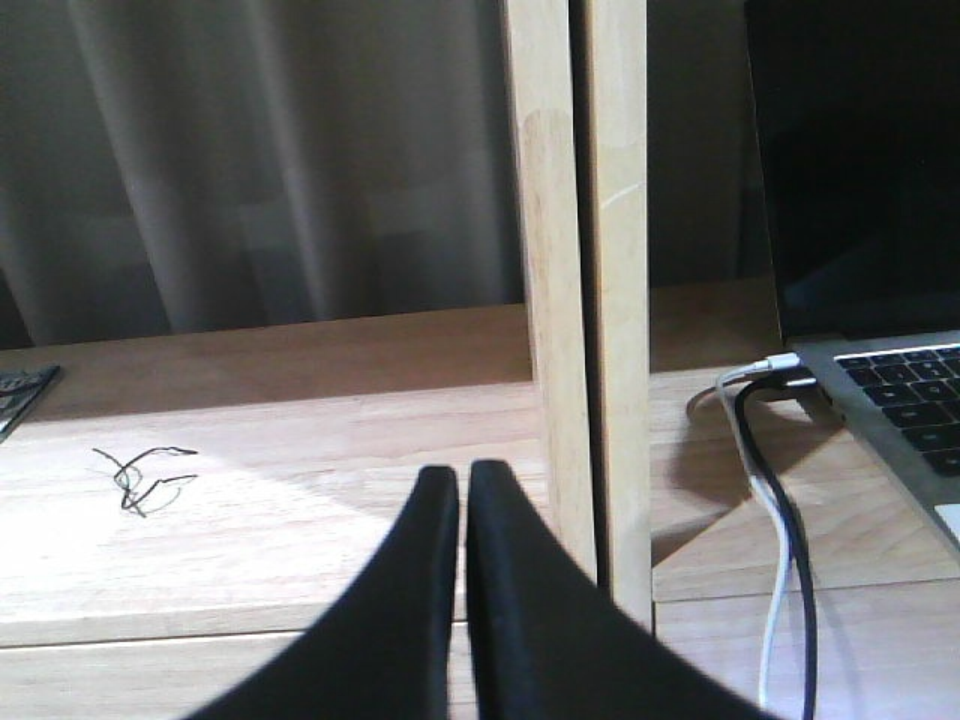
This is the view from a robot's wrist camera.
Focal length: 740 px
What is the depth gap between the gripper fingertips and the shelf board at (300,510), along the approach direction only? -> About 225 mm.
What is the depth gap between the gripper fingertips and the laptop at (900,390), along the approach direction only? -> About 255 mm.
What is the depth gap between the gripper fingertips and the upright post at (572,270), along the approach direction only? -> About 148 mm.
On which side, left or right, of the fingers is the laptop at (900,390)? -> Right.
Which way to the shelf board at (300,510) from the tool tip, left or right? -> Left.
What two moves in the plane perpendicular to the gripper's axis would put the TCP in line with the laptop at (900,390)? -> Right by 238 mm and down by 106 mm.
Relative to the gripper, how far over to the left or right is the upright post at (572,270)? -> Right by 41 mm.
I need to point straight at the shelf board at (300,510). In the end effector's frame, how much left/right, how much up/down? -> Left by 81 mm and down by 158 mm.
